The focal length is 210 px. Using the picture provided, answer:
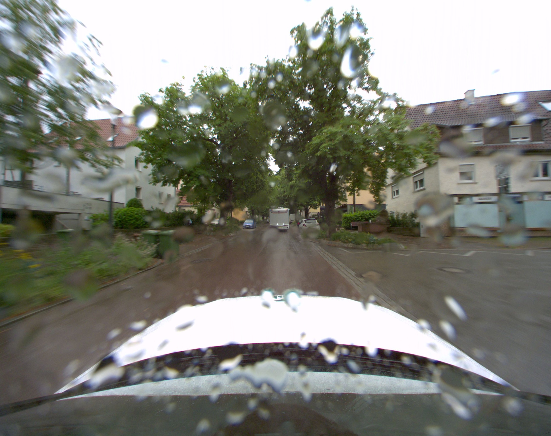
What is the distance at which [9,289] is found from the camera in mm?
3481

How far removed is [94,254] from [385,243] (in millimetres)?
11157

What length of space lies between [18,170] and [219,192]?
16.4 m

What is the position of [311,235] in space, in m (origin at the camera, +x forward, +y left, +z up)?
(15.13, -2.34, -1.32)

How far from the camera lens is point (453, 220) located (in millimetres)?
13217

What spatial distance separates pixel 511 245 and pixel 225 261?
12.3 metres

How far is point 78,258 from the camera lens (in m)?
5.60

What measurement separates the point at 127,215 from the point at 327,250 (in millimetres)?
12994

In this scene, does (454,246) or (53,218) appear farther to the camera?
(53,218)

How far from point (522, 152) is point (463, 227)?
6.00 metres

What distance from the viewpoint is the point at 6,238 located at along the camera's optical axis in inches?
259

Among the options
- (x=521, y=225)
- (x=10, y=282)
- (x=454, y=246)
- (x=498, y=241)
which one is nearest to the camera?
(x=10, y=282)

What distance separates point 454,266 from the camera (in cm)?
602

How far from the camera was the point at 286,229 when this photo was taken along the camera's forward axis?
23.2 metres

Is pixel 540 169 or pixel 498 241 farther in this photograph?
pixel 540 169

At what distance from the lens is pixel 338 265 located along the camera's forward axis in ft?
21.6

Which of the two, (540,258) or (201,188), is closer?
(540,258)

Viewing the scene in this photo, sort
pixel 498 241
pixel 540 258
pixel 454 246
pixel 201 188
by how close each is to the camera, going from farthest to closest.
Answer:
pixel 201 188 → pixel 498 241 → pixel 454 246 → pixel 540 258

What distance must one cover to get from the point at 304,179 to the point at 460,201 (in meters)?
10.5

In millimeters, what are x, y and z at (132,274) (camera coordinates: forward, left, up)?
(5843, 4173, -1624)

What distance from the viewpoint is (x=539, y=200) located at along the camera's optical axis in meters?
12.6

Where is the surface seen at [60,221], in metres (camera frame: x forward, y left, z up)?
(15.25, 16.21, -0.38)

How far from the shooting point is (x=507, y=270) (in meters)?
5.41
